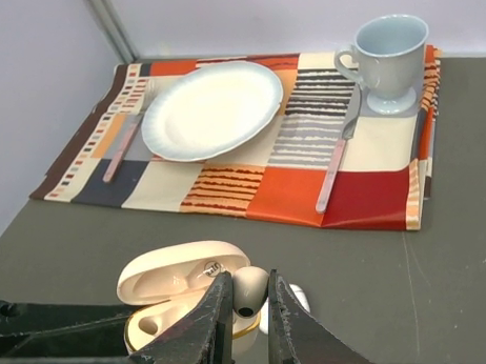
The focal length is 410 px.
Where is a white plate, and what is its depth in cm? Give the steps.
Position in the image: (216, 108)
Endpoints: (145, 143), (277, 77)
Span in the image = sqrt((277 - 145)^2 + (143 - 77)^2) = 148 px
Real span ≈ 20.7 cm
Depth = focal length * real span / span in the image = 410 * 20.7 / 148 = 57.3 cm
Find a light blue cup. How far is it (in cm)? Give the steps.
Position in the image: (398, 33)
Endpoints: (360, 28), (415, 82)
Span in the image = sqrt((415 - 360)^2 + (82 - 28)^2) = 77 px
Real span ≈ 9.5 cm
Depth = focal length * real span / span in the image = 410 * 9.5 / 77 = 50.6 cm
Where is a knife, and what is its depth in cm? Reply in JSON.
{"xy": [353, 108], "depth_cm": 56.2}
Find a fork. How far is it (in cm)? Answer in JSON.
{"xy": [148, 88], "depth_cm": 71.6}
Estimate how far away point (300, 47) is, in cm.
69.5
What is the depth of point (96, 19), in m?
0.753
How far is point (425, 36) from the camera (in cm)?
46.8
